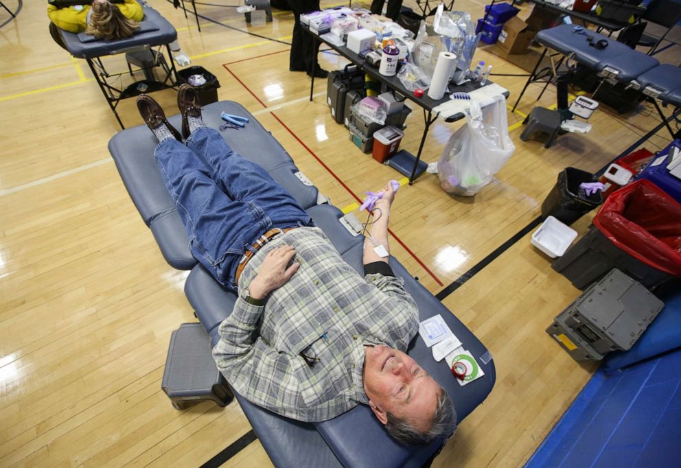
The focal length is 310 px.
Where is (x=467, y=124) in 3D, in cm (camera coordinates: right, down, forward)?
(92, -80, 228)

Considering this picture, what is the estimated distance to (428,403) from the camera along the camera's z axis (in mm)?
1119

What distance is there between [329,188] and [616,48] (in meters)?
3.19

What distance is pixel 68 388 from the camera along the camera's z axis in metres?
1.64

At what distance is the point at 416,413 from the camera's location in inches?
43.7

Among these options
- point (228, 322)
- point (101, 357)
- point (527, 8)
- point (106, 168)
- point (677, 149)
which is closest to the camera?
point (228, 322)

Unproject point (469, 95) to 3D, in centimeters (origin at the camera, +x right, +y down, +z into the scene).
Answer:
(97, -105, 235)

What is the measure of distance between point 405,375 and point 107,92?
3.90 meters

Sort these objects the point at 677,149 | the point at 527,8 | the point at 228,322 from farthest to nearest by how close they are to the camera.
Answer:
1. the point at 527,8
2. the point at 677,149
3. the point at 228,322

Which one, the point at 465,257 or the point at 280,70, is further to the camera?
the point at 280,70

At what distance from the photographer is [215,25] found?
4555 millimetres

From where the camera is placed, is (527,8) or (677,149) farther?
(527,8)

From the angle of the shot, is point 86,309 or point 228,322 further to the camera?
point 86,309

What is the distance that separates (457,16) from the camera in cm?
227

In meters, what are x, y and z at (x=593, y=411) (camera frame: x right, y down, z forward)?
(1.38, 0.97, 1.70)

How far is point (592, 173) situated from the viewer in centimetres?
317

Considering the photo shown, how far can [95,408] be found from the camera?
1599mm

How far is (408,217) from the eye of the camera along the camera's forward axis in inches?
102

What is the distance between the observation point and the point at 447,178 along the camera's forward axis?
2686 millimetres

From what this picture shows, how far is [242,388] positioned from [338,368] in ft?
1.25

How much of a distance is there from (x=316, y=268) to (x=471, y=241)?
5.24 feet

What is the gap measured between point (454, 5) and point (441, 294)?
6.33 metres

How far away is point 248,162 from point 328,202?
0.56 metres
